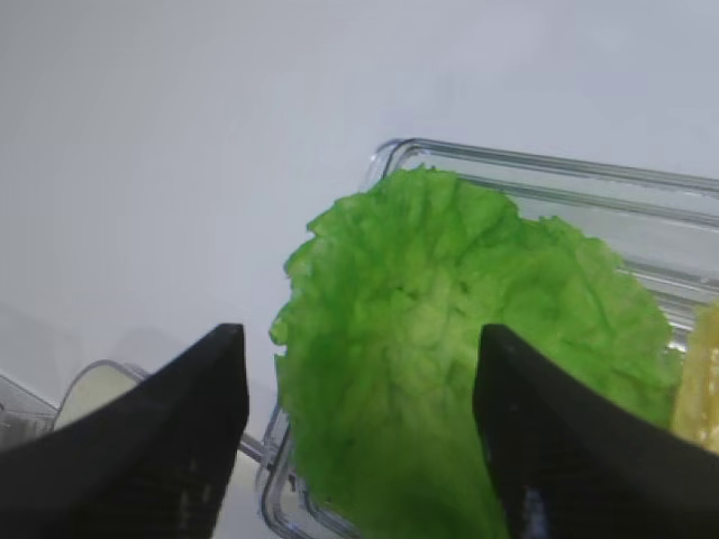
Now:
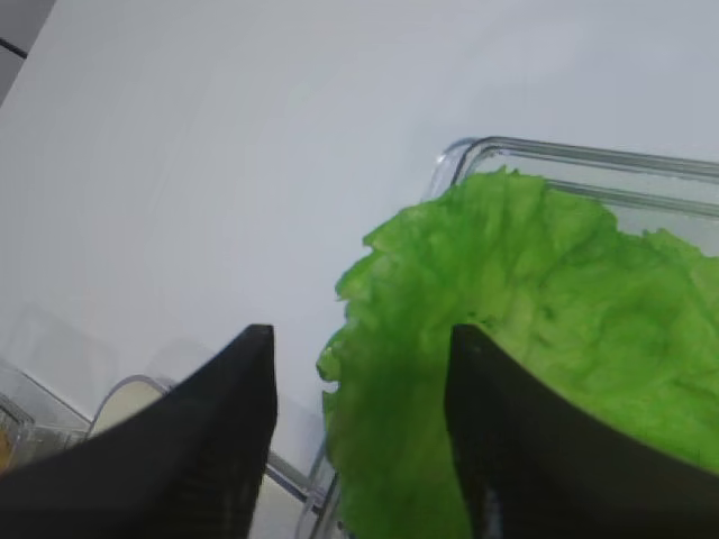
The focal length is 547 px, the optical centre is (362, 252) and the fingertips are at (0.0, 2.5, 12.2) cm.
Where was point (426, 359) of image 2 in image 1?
[359, 325]
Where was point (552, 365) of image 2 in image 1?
[466, 331]
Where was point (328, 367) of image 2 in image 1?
[278, 333]
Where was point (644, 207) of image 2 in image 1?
[539, 197]
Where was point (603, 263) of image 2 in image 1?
[508, 244]
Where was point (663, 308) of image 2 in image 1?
[554, 280]
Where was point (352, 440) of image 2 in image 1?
[299, 392]
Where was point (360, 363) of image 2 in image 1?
[304, 327]
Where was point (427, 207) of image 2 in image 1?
[359, 198]
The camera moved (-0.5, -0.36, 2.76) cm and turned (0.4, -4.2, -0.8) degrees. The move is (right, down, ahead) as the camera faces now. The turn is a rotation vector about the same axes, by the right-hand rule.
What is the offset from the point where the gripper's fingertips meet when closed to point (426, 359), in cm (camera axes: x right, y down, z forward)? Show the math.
In image 1: (359, 325)
Lens distortion: small
With the camera's turn undone = (359, 325) rotated by (-0.4, 4.2, 0.8) degrees = (398, 329)
Parallax in y = 329 - 359 = -30 px
Pixels from centre = 329 - 252 = 77 px
Depth = (focal length * move down - pixels from centre * move ahead) / parallax = (547 * (-0.36) - 77 * 2.76) / (-30) = (-196.92 - 212.52) / (-30) = -409.44 / (-30) = 13.6 cm
Right of the camera = (x - centre x) * depth / focal length = (426 - 362) * 13.6 / 547 = 1.6 cm
Down from the camera = (y - centre y) * depth / focal length = (359 - 252) * 13.6 / 547 = 2.7 cm
From the fingertips = (right, down, depth) - fingertips = (1.6, 2.7, 13.6) - (0.0, 2.5, 12.2) = (1.6, 0.2, 1.4) cm
Would the fingertips close on that exact spot? maybe
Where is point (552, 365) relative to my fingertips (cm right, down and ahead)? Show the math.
In image 1: (466, 331)
Lens distortion: small
With the camera's turn undone = (466, 331) rotated by (-0.4, 4.2, 0.8) degrees = (507, 338)
Parallax in x = 507 - 552 = -45 px
Pixels from centre = 507 - 362 = 145 px
Depth = (focal length * move right - pixels from centre * move ahead) / parallax = (547 * (-0.5) - 145 * 2.76) / (-45) = (-273.5 - 400.2) / (-45) = -673.7 / (-45) = 15.0 cm
Right of the camera = (x - centre x) * depth / focal length = (552 - 362) * 15.0 / 547 = 5.2 cm
Down from the camera = (y - centre y) * depth / focal length = (365 - 252) * 15.0 / 547 = 3.1 cm
From the fingertips = (right, down, depth) - fingertips = (5.2, 3.1, 15.0) - (0.0, 2.5, 12.2) = (5.2, 0.6, 2.8) cm
Would the fingertips close on that exact spot? no
